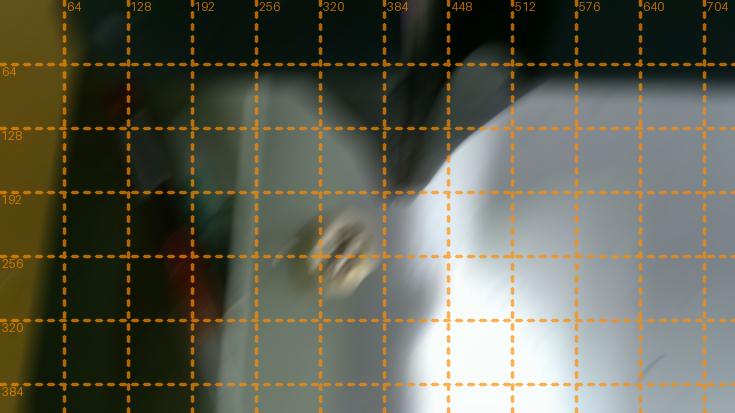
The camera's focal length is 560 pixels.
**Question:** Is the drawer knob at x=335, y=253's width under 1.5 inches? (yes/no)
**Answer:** Yes.

